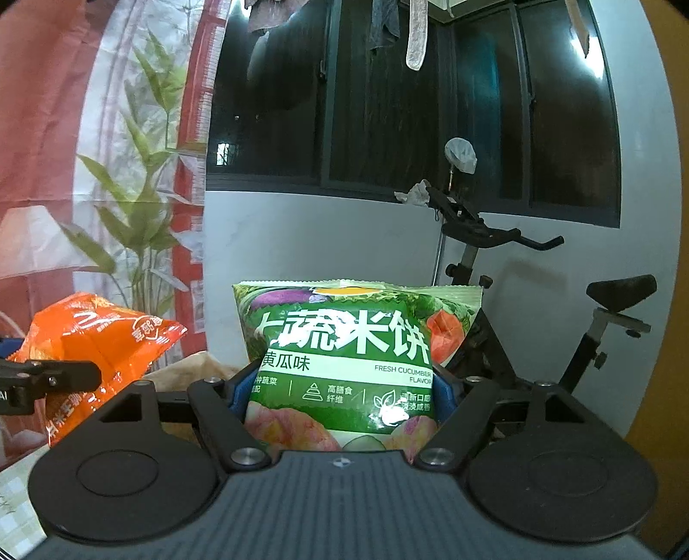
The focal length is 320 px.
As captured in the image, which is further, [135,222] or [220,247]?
[220,247]

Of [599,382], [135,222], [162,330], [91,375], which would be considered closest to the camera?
[91,375]

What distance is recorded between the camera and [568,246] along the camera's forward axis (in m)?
0.992

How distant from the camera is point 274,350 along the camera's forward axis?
0.110m

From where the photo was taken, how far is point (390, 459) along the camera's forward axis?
5.5cm

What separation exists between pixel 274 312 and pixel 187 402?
55mm

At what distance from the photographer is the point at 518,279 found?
1.213m

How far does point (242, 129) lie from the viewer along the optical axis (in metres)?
1.176

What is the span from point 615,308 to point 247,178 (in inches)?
52.45

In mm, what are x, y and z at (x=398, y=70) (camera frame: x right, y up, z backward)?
(316, 1188, -1474)

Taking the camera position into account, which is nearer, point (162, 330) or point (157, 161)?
point (162, 330)

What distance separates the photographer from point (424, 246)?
153.8 centimetres

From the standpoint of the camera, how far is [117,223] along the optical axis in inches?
21.07

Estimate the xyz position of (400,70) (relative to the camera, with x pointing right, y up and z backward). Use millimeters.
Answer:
(324, 1190, -1476)

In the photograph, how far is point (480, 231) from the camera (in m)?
1.013

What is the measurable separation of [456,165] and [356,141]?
51.9 centimetres

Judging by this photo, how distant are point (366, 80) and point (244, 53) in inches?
25.26

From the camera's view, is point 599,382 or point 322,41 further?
point 322,41

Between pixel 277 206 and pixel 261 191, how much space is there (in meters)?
0.083

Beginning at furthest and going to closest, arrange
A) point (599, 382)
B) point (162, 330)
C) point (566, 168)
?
1. point (566, 168)
2. point (599, 382)
3. point (162, 330)

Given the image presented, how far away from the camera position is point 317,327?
11.6cm

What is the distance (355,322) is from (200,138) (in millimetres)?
796

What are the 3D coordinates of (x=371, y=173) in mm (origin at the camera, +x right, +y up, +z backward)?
(143, 535, -1487)
